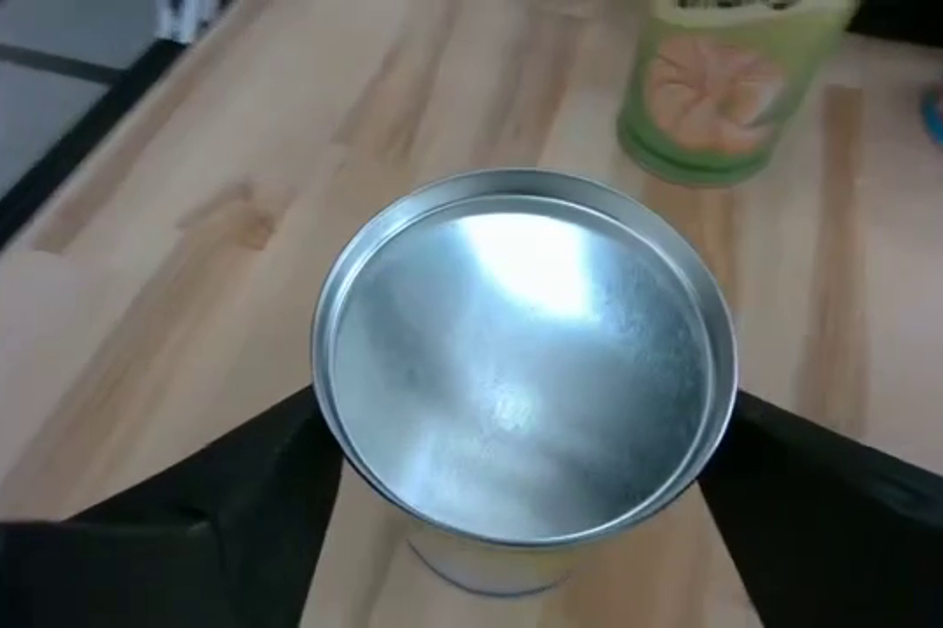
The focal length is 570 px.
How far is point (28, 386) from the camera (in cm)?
19.2
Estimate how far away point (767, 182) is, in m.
0.236
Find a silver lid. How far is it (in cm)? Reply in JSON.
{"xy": [523, 405], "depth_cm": 9.0}
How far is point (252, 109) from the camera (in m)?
0.260
